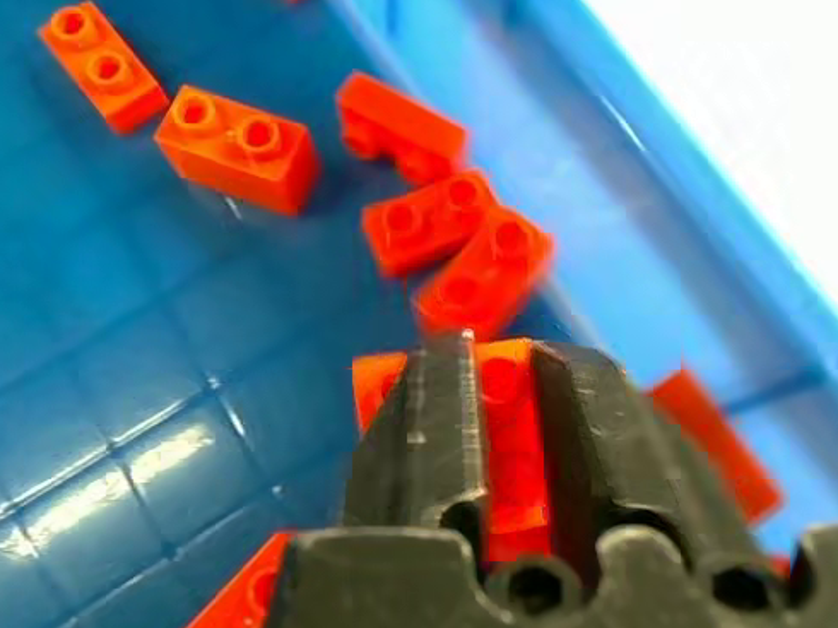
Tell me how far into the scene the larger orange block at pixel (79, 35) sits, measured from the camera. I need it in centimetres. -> 16.5
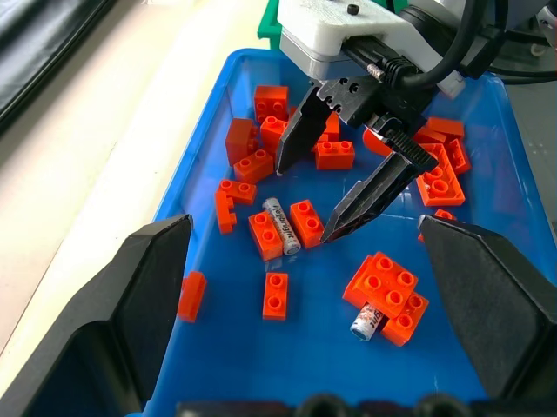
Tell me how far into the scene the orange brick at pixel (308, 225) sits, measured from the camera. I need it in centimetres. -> 24.0
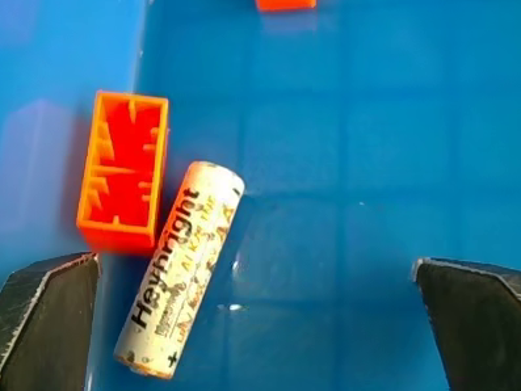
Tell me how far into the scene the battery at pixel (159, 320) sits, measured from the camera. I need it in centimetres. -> 10.9
